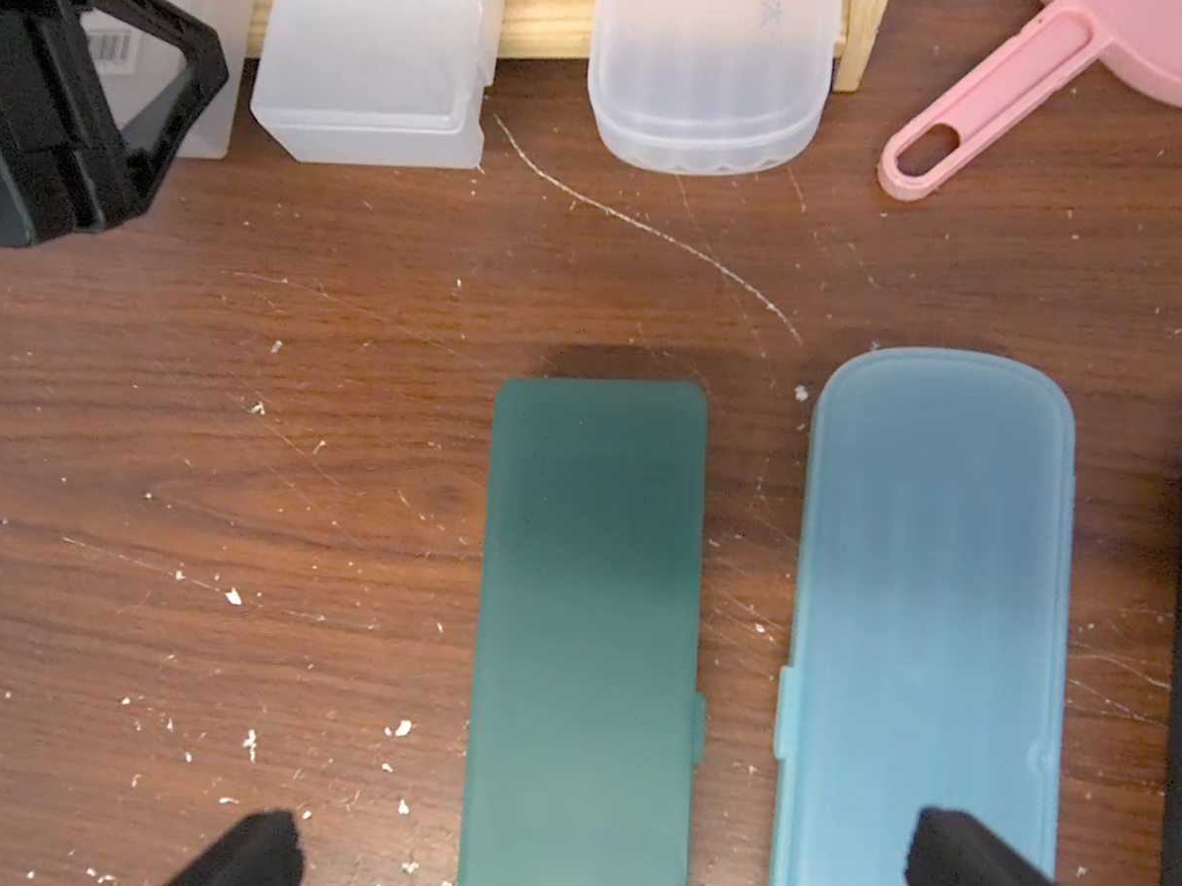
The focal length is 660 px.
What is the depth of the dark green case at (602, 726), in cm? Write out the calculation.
Physical size ≈ 7.3 cm
Edges: (472, 717), (702, 733)
Size in the image = √((702 - 472)² + (733 - 717)²) = 231 px
Depth = focal length · physical size / size in the image = 660 · 7.3 / 231 = 20.9 cm
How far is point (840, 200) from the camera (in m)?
0.245
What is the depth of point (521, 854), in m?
0.205
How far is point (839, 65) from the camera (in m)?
0.241
